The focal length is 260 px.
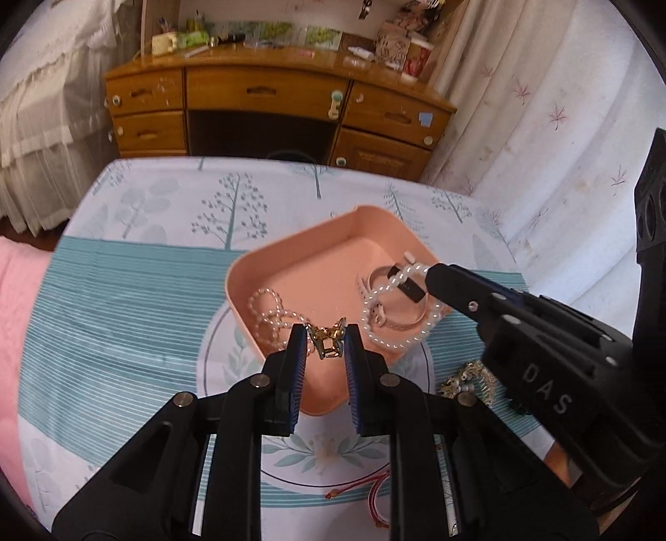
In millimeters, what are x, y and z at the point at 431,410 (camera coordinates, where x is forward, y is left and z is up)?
(63, -32, -45)

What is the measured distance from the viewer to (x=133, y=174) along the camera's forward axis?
0.27 m

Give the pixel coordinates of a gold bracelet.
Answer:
(470,379)

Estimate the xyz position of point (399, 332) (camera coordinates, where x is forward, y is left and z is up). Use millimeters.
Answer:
(223, -67, -66)

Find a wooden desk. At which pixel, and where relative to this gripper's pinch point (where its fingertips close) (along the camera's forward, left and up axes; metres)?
(271,96), offset (0.489, 0.160, 0.513)

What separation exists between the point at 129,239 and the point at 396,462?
0.30m

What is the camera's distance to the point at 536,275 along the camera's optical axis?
41.5 centimetres

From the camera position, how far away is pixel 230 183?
296 millimetres

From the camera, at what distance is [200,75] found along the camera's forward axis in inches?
20.91

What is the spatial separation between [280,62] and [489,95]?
0.58 meters

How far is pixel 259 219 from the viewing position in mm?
272

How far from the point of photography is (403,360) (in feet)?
0.69

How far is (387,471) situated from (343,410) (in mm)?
68

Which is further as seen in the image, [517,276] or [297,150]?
[297,150]

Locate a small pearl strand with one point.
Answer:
[269, 318]

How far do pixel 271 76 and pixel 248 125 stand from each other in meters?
0.18

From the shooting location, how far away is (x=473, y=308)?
10.3 cm

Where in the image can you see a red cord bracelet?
(373, 495)

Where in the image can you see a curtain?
[541, 125]

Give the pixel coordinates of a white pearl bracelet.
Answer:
[396, 316]

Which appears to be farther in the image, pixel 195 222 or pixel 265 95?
pixel 265 95

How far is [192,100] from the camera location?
594mm
